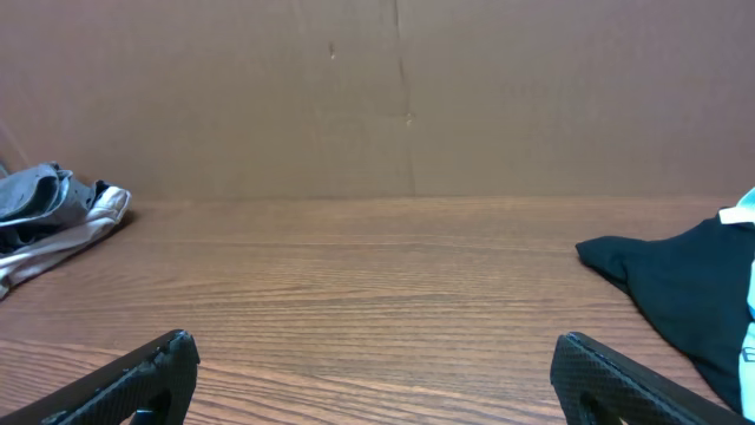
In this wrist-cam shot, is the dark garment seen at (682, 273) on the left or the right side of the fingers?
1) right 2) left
1
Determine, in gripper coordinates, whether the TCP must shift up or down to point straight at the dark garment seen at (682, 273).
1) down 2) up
1
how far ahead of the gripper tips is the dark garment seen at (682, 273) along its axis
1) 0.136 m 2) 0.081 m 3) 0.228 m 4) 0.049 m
3
